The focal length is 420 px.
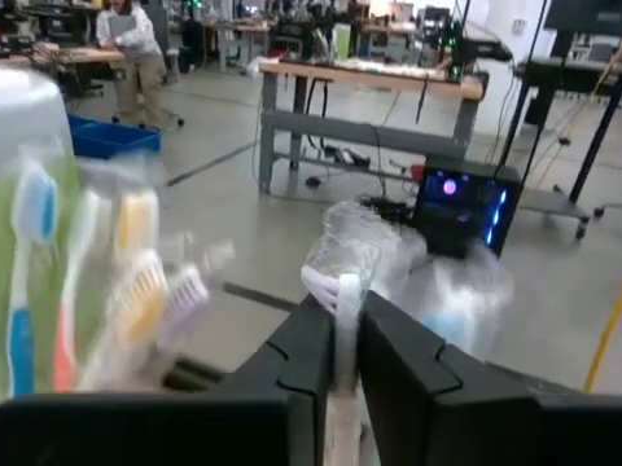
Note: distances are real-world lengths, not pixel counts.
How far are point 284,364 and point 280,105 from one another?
9.530 feet

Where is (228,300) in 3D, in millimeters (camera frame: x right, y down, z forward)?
(-351, 289, 1773)

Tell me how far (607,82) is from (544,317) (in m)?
1.465

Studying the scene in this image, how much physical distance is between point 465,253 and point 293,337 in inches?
92.27

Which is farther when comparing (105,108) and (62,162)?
(105,108)

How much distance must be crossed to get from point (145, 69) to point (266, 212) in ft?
5.911

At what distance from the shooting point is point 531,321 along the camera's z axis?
6.095 feet

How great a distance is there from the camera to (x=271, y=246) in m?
2.209

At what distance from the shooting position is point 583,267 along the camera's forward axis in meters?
2.347

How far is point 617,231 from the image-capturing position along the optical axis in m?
2.809

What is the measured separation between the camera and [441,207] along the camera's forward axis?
2.220 metres

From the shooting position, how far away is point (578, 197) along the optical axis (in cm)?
288.9

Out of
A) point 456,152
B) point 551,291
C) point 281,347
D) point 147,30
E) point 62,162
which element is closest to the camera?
point 281,347

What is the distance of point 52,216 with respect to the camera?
17.7 centimetres

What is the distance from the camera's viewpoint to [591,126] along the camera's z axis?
274.9 cm

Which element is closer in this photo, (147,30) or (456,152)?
(456,152)

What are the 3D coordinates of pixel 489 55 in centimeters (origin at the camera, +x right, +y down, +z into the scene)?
(99.0, -99.2, 234.9)
